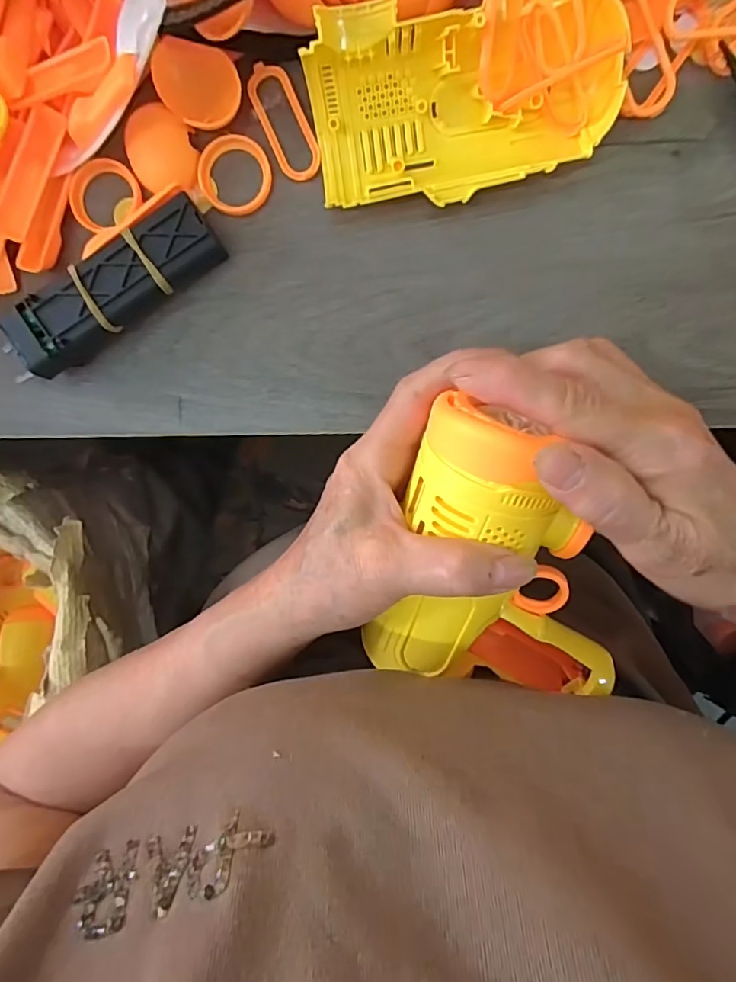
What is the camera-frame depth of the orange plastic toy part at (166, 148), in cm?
25.3
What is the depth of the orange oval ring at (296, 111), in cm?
25.2
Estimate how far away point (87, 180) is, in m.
0.256
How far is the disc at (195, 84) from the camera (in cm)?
24.5
